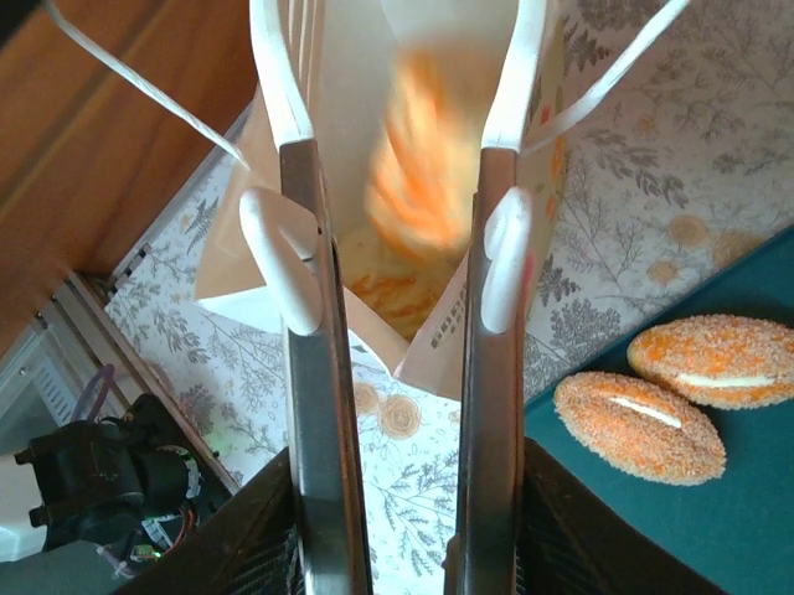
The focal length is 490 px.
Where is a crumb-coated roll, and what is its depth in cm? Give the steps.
Location: (633, 422)
Endpoints: (622, 470), (658, 387)
Span in the image = √((658 - 622)² + (470 - 387)²) = 90 px
Real span ≈ 6.1 cm
Distance = focal length × real span / span in the image = 490 × 6.1 / 90 = 33.2 cm
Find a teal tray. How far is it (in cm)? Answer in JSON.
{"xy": [728, 526], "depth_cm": 32.6}
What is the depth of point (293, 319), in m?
0.079
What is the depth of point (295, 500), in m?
0.077
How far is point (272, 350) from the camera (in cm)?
49.2
